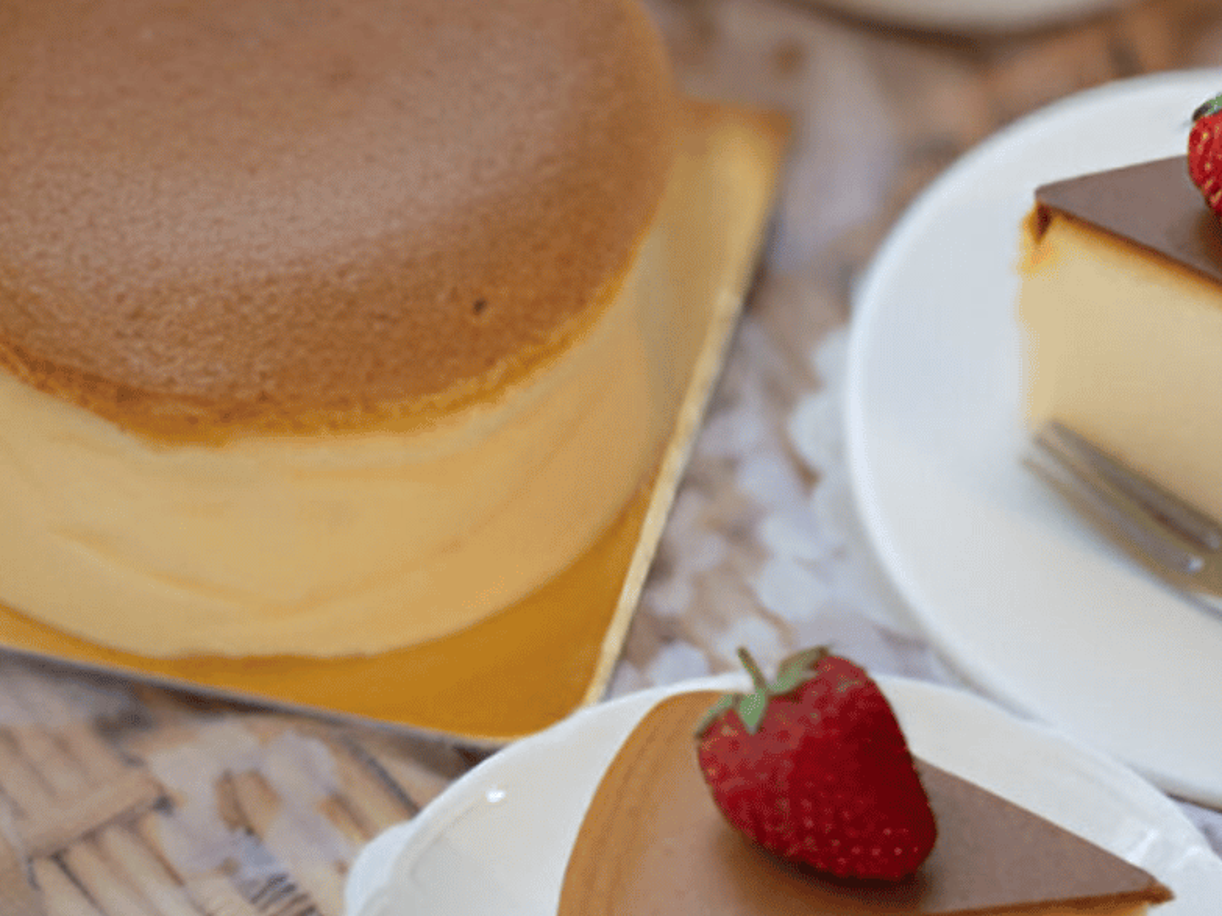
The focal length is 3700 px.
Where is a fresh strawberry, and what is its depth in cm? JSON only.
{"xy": [817, 770], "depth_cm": 49.5}
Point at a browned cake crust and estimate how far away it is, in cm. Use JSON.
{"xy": [759, 898], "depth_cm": 50.4}
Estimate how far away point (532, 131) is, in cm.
60.1
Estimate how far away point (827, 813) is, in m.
0.50
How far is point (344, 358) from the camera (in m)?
0.57
